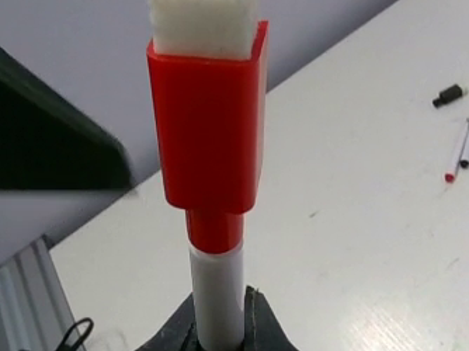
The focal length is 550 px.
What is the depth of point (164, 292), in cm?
65.6
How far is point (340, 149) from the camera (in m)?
0.674
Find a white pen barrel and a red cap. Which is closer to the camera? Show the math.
White pen barrel: at (218, 280), depth ~ 9.6 cm
Red cap: at (209, 98), depth ~ 6.8 cm
Compare the depths: 6.8 < 9.6
Closer to the camera: red cap
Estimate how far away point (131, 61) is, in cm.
68.2
